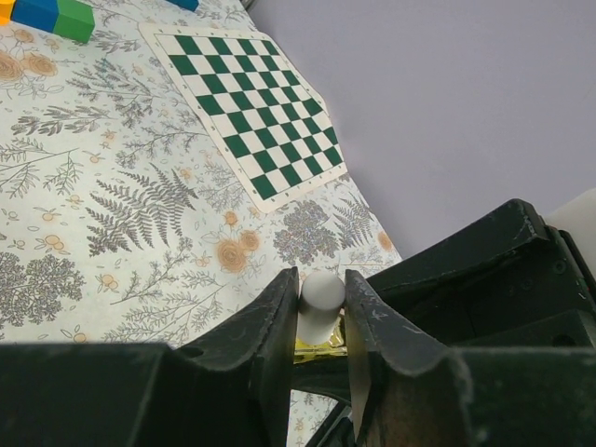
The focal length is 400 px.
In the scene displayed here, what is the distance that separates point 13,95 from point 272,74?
1.499 ft

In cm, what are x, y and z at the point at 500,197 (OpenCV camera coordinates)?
(36.6, -4.6, 69.7)

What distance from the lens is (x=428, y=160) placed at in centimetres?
75.1

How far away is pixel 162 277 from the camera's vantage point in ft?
1.45

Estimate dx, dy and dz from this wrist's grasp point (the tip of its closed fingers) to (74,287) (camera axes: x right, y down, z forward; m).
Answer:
(-0.213, 0.038, 0.232)

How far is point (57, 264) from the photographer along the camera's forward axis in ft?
1.25

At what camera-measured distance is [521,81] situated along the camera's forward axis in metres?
0.63

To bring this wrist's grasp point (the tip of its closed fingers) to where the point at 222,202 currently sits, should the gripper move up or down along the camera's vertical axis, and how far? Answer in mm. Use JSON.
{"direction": "up", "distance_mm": 48}

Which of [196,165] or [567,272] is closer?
[567,272]

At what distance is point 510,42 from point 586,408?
2.436 ft

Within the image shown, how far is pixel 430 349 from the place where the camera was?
73 mm

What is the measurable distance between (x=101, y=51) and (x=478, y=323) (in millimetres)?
556

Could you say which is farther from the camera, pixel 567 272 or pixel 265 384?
pixel 567 272

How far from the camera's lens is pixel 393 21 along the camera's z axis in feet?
2.35

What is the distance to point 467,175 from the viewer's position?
719mm

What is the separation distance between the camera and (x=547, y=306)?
0.490ft

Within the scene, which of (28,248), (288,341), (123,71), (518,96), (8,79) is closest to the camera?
(288,341)

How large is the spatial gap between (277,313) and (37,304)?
0.34 metres

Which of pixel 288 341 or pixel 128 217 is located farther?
pixel 128 217

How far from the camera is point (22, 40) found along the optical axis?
0.46 metres

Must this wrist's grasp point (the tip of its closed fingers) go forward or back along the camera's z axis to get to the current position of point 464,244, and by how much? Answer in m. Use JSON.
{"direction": "forward", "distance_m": 0.019}

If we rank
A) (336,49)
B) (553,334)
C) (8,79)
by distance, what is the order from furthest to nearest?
(336,49), (8,79), (553,334)

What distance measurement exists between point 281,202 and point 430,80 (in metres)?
0.36

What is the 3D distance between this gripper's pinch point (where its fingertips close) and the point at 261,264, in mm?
398

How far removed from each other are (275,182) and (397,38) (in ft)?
1.17

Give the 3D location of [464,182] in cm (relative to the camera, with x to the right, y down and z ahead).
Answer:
(31.0, -7.7, 72.5)

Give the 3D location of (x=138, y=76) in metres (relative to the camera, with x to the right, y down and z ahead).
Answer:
(-0.213, -0.196, 0.551)
